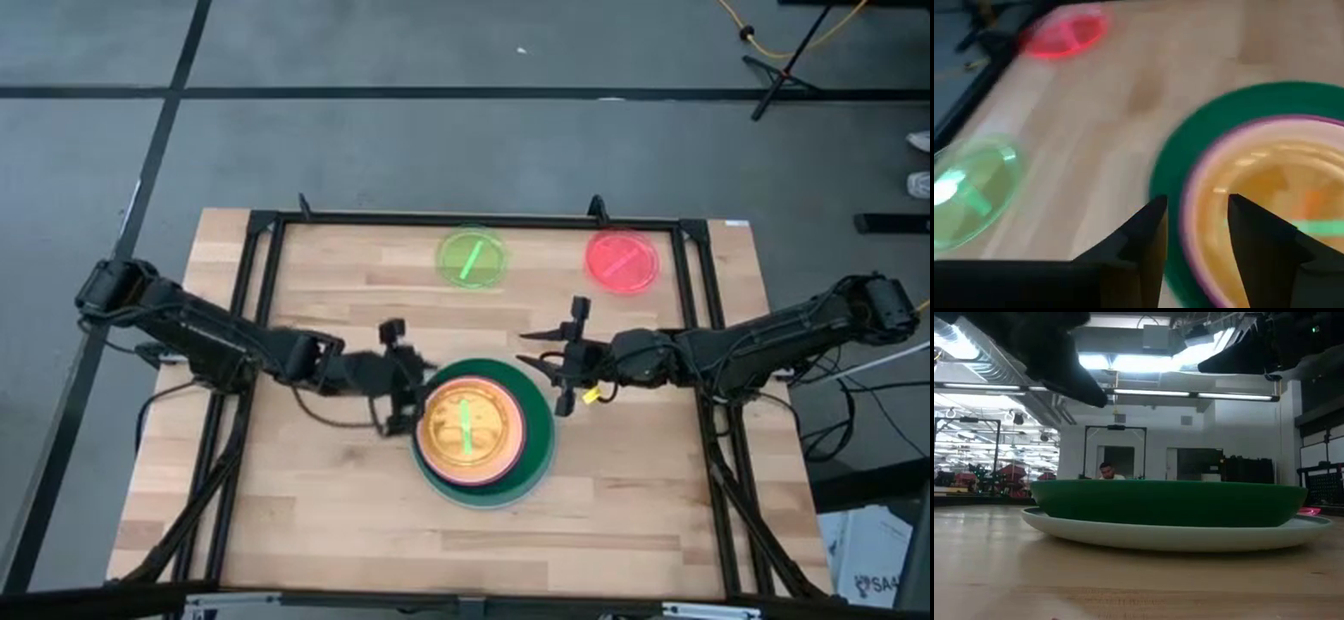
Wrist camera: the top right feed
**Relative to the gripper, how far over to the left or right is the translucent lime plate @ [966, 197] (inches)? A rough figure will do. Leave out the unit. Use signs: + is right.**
-10

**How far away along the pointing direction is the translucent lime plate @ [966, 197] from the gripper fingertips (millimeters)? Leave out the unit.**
189

